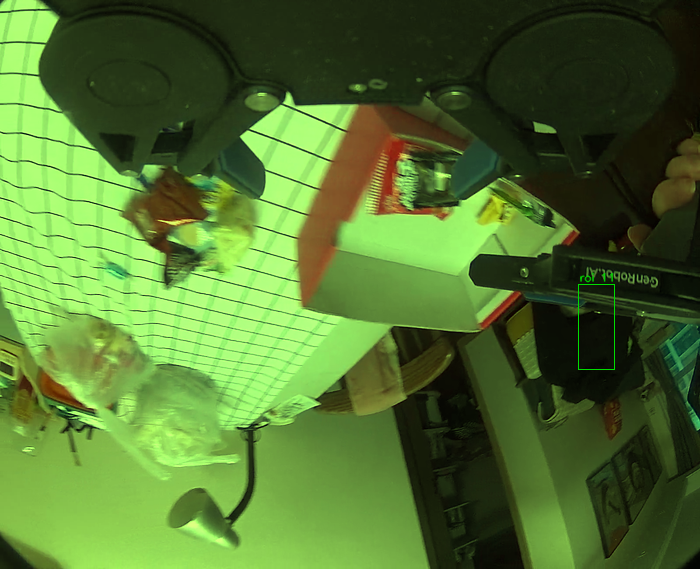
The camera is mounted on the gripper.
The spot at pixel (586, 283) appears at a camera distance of 0.112 metres.
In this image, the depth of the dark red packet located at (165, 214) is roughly 0.290 metres.
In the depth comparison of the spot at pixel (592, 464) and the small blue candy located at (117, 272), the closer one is the small blue candy located at (117, 272).
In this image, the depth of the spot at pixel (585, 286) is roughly 0.112 metres.
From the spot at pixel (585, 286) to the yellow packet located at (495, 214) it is 0.320 metres.
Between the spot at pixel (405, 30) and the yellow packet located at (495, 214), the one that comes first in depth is the spot at pixel (405, 30).
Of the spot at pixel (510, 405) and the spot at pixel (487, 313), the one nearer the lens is the spot at pixel (487, 313).
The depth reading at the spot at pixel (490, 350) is 2.046 metres.
